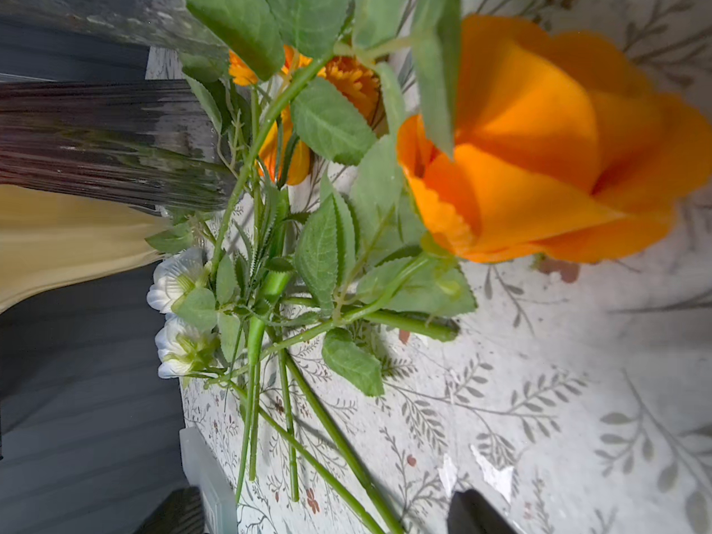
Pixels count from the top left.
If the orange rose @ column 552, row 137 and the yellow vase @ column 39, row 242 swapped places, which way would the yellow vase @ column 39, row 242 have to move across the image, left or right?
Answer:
right
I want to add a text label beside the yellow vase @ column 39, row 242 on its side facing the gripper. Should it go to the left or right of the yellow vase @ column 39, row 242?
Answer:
right
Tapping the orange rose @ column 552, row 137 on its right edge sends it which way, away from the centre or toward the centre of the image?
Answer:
toward the centre
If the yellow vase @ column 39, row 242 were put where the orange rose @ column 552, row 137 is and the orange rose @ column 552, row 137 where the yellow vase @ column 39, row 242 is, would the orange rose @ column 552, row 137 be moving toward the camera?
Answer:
no
